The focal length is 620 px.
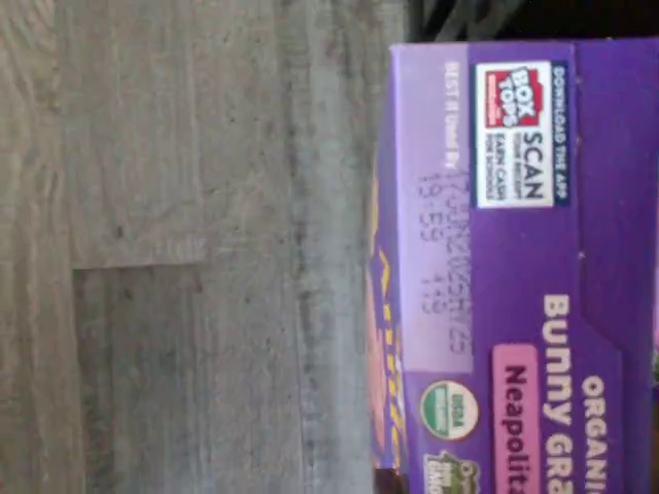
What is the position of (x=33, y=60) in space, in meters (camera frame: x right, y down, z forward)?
(-0.196, -0.127, 0.401)

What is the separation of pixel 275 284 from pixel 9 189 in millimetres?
180

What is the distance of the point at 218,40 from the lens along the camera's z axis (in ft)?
1.339

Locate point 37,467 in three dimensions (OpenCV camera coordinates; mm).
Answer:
(-195, 136, 405)

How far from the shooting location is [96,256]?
40.6 centimetres

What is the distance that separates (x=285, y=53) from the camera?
1.349ft

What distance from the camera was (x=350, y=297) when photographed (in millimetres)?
417

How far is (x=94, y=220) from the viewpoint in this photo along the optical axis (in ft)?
1.329

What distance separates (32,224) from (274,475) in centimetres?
22.7

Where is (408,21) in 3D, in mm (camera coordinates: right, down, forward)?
(46, -157, 412)

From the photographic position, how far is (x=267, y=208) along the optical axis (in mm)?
412

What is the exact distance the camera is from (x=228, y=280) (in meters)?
0.411

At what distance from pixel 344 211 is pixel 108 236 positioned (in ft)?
0.508

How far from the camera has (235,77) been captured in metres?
0.409

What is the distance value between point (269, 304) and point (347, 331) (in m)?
0.056

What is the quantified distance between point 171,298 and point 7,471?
0.153 m

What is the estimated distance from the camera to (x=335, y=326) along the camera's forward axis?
41.6 centimetres

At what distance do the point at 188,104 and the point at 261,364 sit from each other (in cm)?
17.8
